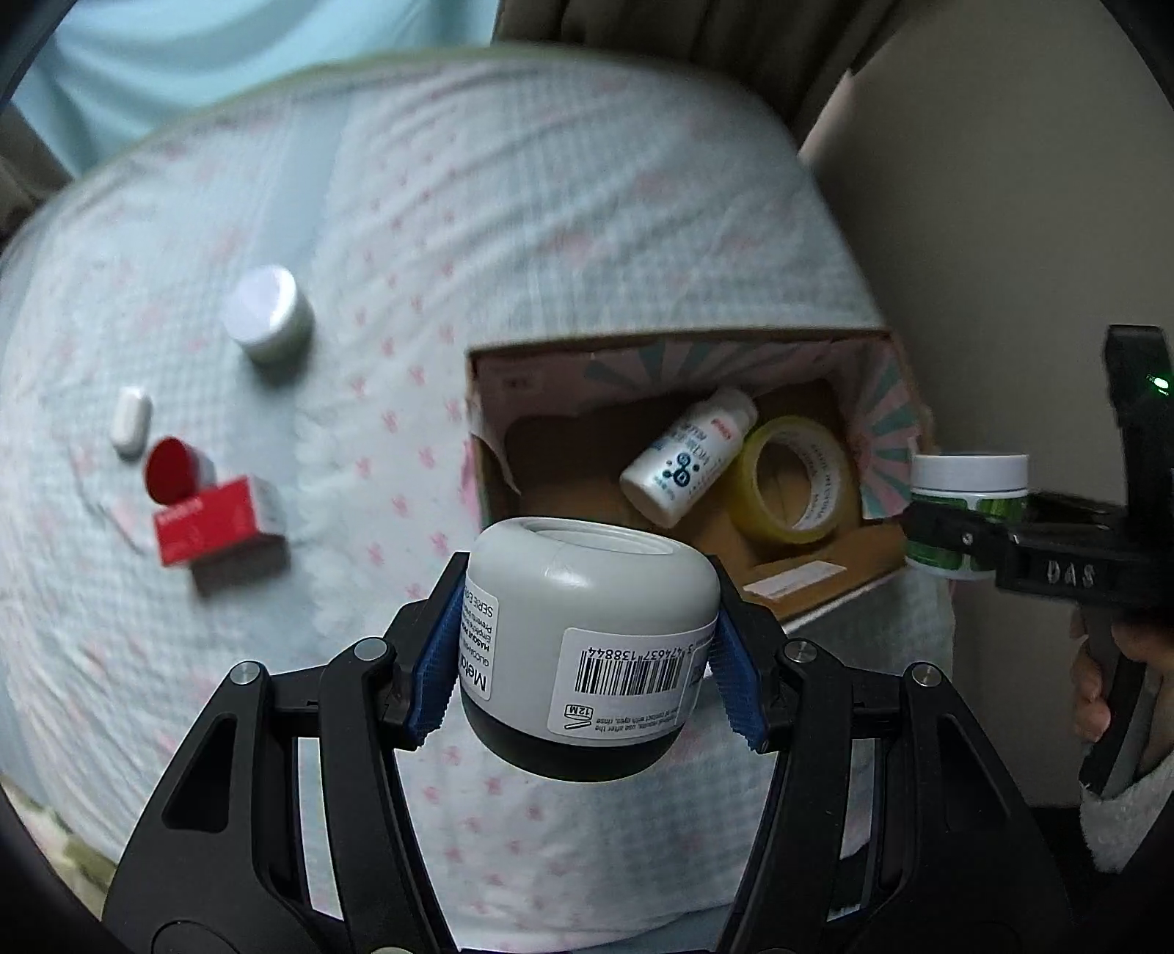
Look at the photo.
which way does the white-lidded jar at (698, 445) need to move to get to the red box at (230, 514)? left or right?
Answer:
left
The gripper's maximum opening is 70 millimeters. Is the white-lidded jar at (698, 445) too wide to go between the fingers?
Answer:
No.
